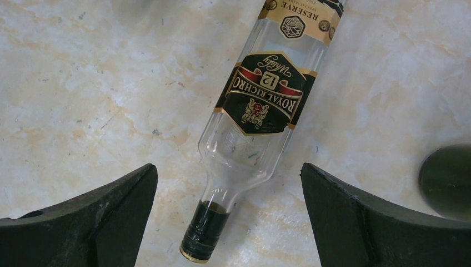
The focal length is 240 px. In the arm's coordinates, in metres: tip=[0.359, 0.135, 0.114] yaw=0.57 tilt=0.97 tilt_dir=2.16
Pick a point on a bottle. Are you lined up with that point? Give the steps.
Bottle: at (254, 118)
Where the gripper would land if it went straight down: (231, 166)
Offset right in the image ≈ 0.017 m
Offset up in the image ≈ 0.036 m
Image right, in the arm's axes = (cos(yaw), sin(yaw)) = (cos(0.57), sin(0.57)) = (0.842, 0.540)
Image up, in the arm's axes = (-sin(yaw), cos(yaw)) = (-0.540, 0.842)
Move = offset right × image right + offset up × image up = 0.017 × (0.842, 0.540) + 0.036 × (-0.540, 0.842) = (-0.005, 0.039) m
Target = tip + move = (0.359, 0.135) + (-0.005, 0.039) = (0.354, 0.174) m
Distance to move = √((-0.005)² + 0.039²) = 0.039 m
Lined up (within 0.02 m)? 0.039 ≥ 0.02, so no
